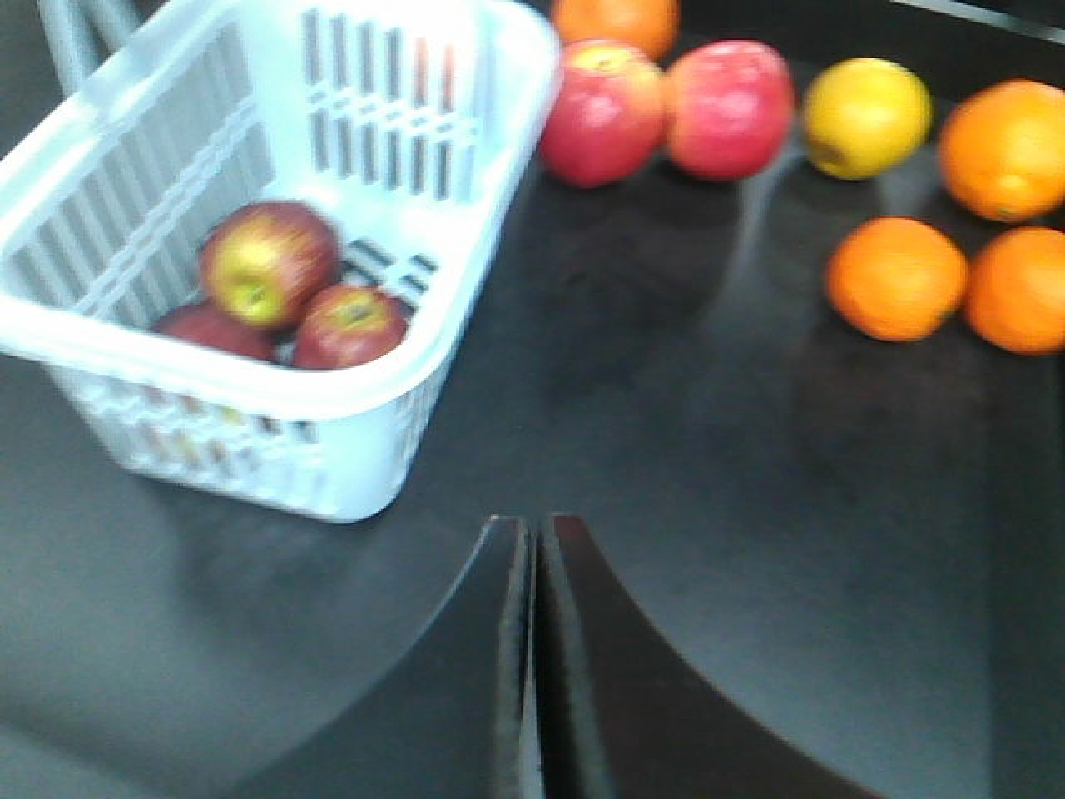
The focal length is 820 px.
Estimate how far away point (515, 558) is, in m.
0.10
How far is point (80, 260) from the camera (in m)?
0.36
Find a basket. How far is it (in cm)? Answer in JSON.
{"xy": [393, 115], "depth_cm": 52.6}
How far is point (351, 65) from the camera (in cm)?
49.4
